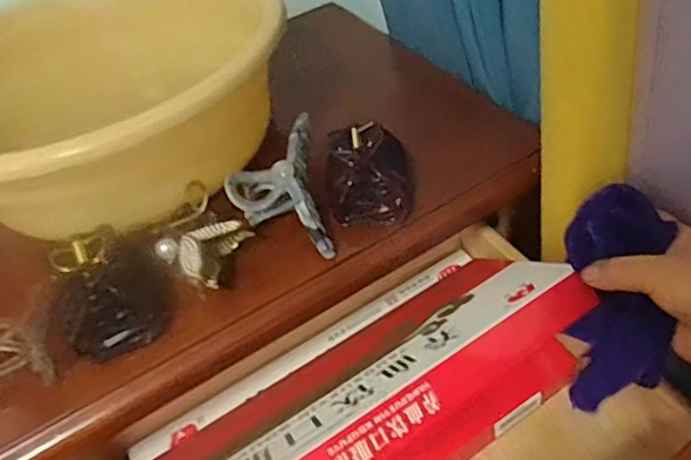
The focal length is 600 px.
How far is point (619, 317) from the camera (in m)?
0.38
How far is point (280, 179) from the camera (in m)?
0.42
